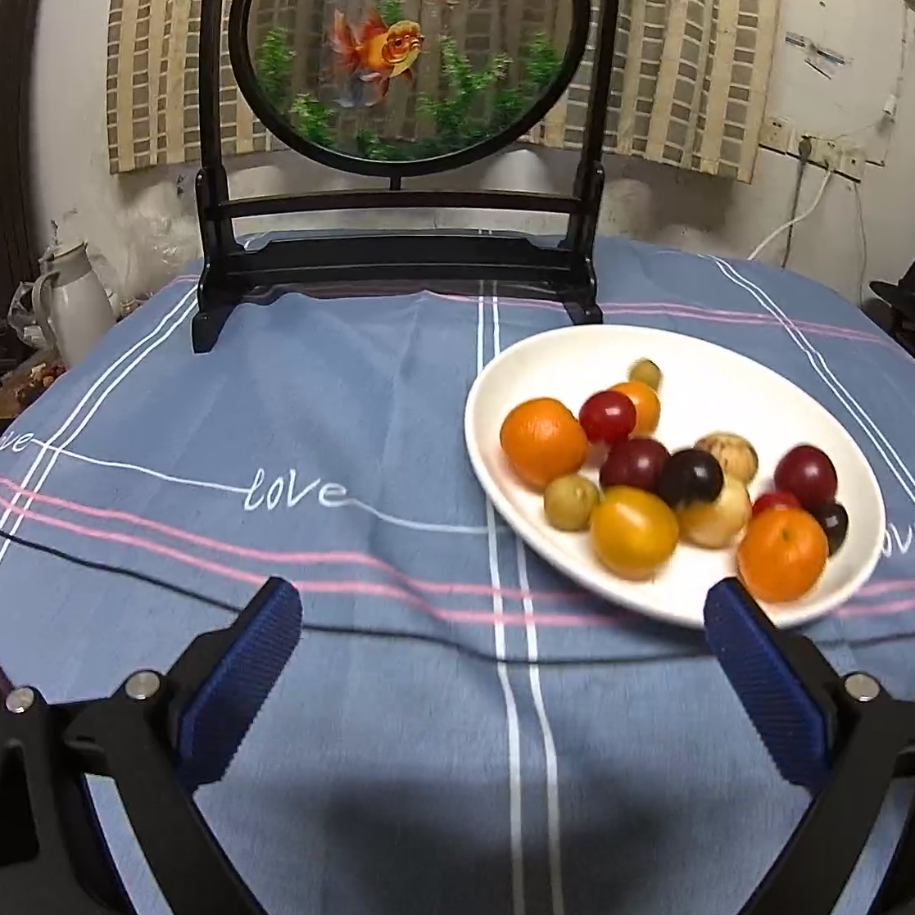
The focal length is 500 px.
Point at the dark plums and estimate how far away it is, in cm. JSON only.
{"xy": [690, 477], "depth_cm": 20.6}
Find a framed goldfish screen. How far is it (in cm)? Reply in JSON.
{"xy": [411, 41], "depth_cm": 31.0}
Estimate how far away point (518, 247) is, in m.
0.44
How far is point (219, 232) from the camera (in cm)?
37.7
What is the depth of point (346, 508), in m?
0.24
